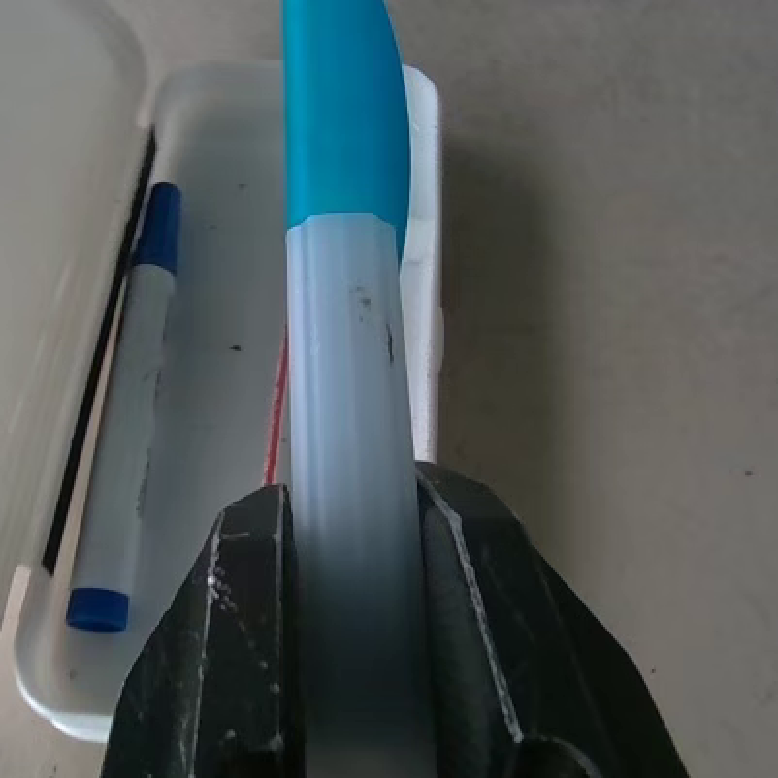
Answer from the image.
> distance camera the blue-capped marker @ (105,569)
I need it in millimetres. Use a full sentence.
The blue-capped marker @ (105,569) sits 166 millimetres from the camera.
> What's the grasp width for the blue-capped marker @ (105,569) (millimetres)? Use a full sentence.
To fit around the blue-capped marker @ (105,569), the fingers should spread 12 millimetres.
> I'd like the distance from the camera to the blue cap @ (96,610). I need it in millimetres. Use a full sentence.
The blue cap @ (96,610) is at a depth of 163 millimetres.
